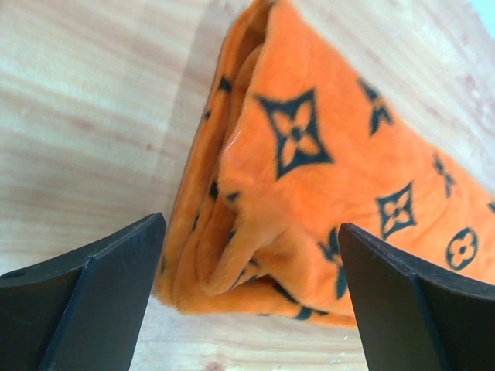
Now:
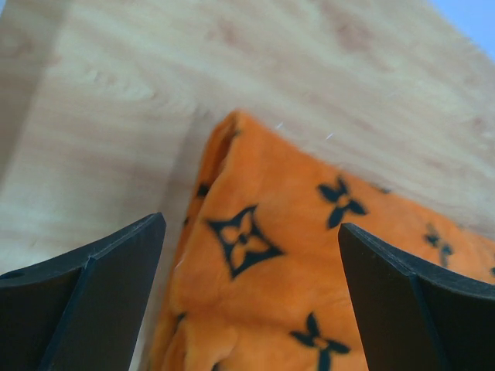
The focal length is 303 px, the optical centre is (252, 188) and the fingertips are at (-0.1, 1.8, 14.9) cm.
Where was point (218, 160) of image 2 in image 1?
[241, 54]
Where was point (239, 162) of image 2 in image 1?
[285, 38]
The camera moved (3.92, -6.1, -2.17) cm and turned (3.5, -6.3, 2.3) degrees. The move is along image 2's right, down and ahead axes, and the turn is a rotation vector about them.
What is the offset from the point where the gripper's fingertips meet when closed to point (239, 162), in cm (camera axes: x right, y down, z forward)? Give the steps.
In image 1: (285, 38)
Lens distortion: small
Corrected for the turn = (285, 38) rotated by (-3.5, 6.3, -2.3) degrees = (312, 56)
Shift in y = 56 − 162 = -106 px
Pixels from centre = 56 − 188 = -132 px
Depth = (focal length × move down − pixels from centre × move ahead) ÷ shift = (303 × (-6.1) − (-132) × (-2.17)) ÷ (-106) = (-1848.3 − 286.44) ÷ (-106) = -2134.74 ÷ (-106) = 20.1 cm
Right of the camera = (x − centre x) × depth ÷ focal length = (239 − 252) × 20.1 ÷ 303 = -0.9 cm
Down from the camera = (y − centre y) × depth ÷ focal length = (162 − 188) × 20.1 ÷ 303 = -1.7 cm
Offset = (right, down, depth) − fingertips = (-0.9, -1.7, 20.1) − (-0.1, 1.8, 14.9) = (-0.8, -3.5, 5.2) cm
Would the fingertips close on that exact spot? no
